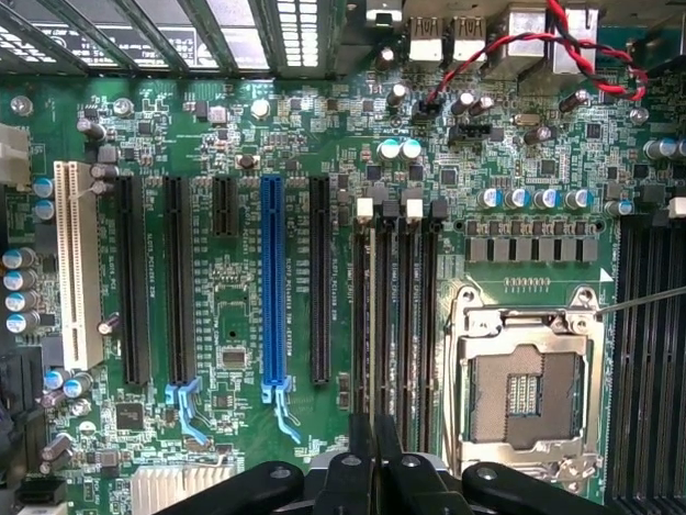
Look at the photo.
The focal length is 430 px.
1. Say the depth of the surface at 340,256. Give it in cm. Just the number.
19.7
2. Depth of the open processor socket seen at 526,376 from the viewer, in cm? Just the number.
20.4
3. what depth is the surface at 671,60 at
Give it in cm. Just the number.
18.0
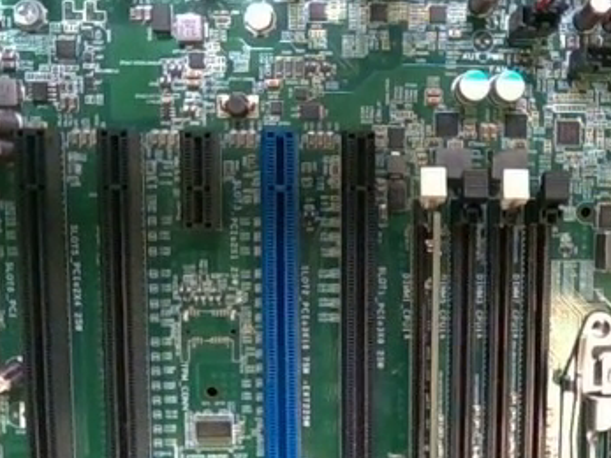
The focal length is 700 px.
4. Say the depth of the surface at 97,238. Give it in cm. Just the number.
19.2
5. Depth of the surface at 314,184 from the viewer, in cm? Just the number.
19.0
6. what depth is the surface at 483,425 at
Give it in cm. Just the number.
18.8
